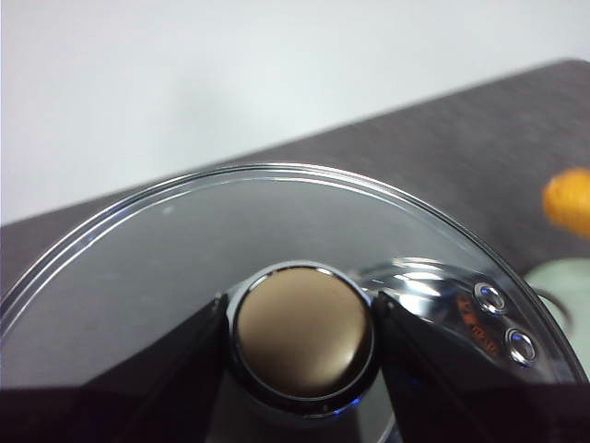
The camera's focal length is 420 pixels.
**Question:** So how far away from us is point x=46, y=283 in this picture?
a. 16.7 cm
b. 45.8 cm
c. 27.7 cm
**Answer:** a

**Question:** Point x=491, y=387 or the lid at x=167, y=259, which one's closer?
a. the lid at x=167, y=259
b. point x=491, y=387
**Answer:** b

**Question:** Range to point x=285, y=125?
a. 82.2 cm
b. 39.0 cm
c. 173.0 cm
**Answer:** a

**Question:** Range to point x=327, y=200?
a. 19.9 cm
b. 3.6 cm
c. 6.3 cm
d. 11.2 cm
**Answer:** a

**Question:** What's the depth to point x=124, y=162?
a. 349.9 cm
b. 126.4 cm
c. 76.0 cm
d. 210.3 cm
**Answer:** c

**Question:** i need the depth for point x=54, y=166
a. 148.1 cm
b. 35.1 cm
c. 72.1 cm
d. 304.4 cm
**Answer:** c

